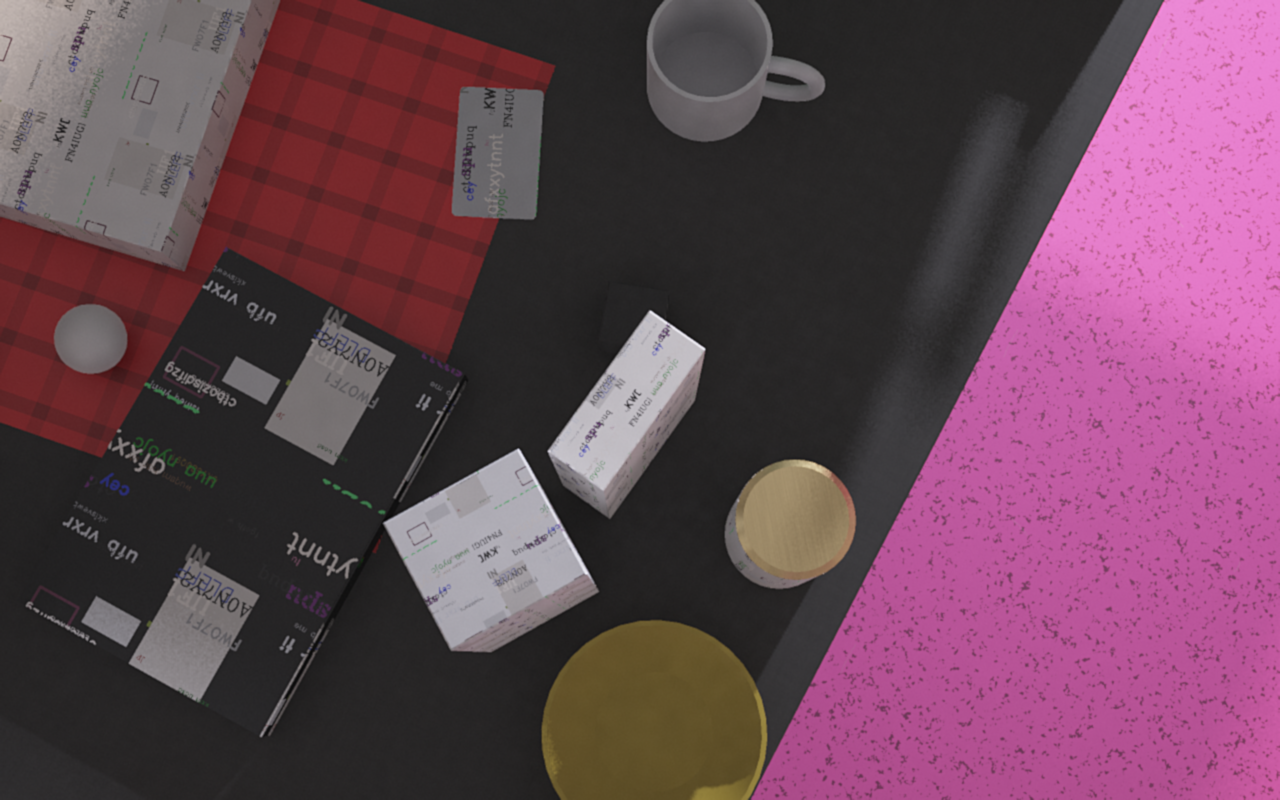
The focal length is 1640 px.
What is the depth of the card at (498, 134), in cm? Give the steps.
Real size ≈ 8.5 cm
Endpoints: (493, 217), (501, 89)
Size in the image = √((501 − 493)² + (217 − 89)²) = 128 px
Distance = focal length × real size ÷ size in the image = 1640 × 8.5 ÷ 128 = 108.9 cm
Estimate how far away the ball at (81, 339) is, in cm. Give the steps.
Real size ≈ 4.2 cm
Endpoints: (54, 339), (126, 339)
Size in the image = 126 − 54 = 72 px
Distance = focal length × real size ÷ size in the image = 1640 × 4.2 ÷ 72 = 95.7 cm
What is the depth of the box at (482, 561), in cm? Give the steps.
Real size ≈ 7.6 cm
Endpoints: (422, 595), (559, 520)
Size in the image = √((559 − 422)² + (595 − 520)²) = 156 px
Distance = focal length × real size ÷ size in the image = 1640 × 7.6 ÷ 156 = 79.9 cm
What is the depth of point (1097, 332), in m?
1.69
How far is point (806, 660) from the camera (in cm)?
100.5
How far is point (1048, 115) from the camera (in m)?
1.06
